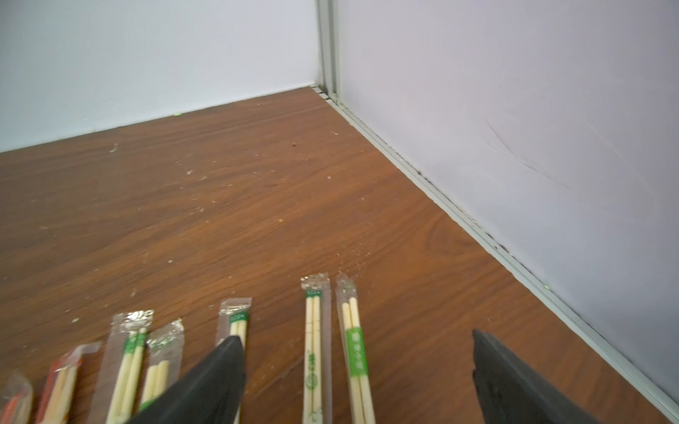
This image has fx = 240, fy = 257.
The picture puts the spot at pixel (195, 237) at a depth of 0.23 metres.
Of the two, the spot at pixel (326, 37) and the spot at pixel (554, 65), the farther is the spot at pixel (326, 37).
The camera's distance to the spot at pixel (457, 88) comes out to 0.27 metres.
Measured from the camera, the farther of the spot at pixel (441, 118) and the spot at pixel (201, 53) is the spot at pixel (201, 53).
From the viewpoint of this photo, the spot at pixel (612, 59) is 0.16 metres away.
